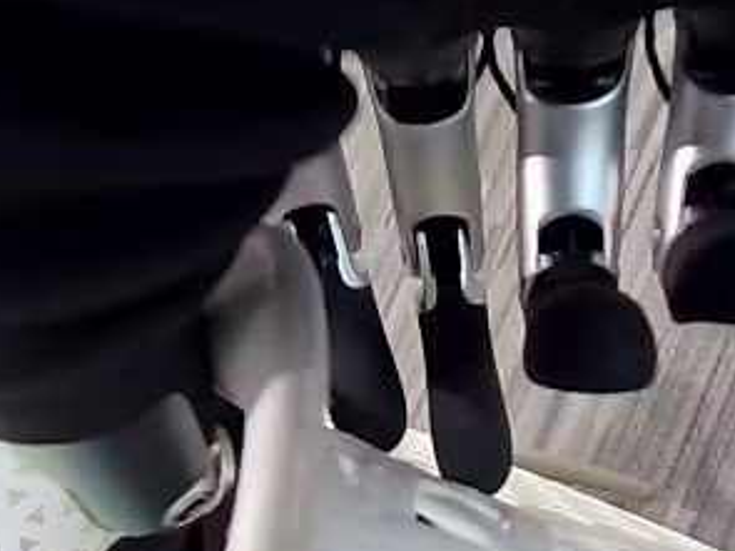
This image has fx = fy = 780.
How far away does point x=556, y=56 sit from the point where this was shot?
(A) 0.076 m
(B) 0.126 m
B

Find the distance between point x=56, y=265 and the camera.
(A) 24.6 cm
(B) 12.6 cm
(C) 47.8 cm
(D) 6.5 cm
D

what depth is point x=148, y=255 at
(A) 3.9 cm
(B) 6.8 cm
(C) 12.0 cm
B

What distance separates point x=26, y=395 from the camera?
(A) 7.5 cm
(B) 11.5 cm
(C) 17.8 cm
A

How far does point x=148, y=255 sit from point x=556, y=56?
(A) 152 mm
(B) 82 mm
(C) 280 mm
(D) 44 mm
B

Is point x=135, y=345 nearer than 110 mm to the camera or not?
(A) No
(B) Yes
B

